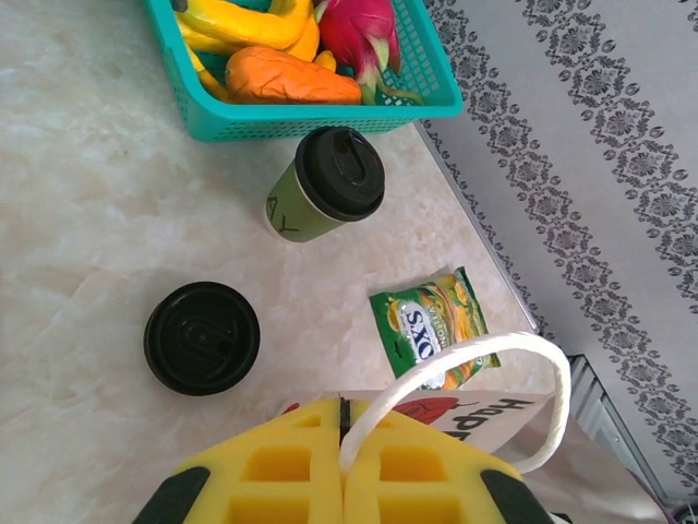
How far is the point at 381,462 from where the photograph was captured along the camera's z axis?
70 millimetres

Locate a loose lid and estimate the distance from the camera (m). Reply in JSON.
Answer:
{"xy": [202, 336], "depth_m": 0.355}

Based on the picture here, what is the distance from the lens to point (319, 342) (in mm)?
441

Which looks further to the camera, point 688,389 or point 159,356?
point 688,389

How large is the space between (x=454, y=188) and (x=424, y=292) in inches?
10.23

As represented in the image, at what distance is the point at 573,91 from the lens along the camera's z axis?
1.820 ft

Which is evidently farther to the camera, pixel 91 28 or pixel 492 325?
pixel 492 325

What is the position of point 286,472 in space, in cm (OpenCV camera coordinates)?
(-1.0, 3.6, 7.4)

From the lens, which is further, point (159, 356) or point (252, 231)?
point (252, 231)

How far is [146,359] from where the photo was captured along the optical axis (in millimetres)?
326

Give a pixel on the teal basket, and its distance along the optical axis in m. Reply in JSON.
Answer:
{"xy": [327, 115], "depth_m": 0.395}

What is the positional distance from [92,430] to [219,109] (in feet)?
0.849

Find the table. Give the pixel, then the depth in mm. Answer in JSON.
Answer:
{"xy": [98, 218], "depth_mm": 358}

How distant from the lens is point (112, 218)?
0.365m

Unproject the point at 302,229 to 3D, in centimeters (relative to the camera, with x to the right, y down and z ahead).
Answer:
(-3.7, -3.4, 40.9)

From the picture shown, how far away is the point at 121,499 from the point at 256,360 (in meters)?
0.146

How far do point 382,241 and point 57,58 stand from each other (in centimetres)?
37.4

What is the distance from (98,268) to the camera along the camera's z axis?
0.348 m

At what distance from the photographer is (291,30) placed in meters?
0.460

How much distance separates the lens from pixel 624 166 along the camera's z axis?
0.551 meters
